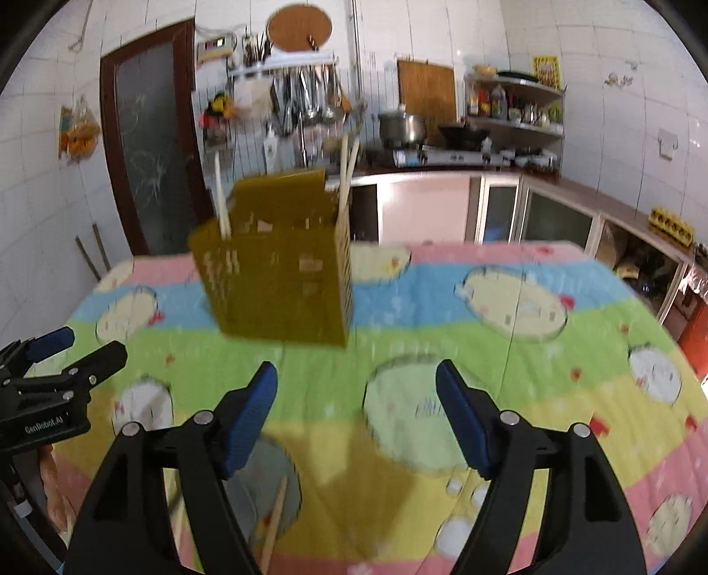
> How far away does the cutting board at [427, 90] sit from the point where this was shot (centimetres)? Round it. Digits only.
136
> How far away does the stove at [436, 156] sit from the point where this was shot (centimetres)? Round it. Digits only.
114
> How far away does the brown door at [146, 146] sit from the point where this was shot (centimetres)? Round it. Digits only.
106
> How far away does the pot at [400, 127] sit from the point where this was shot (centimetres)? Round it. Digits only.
113
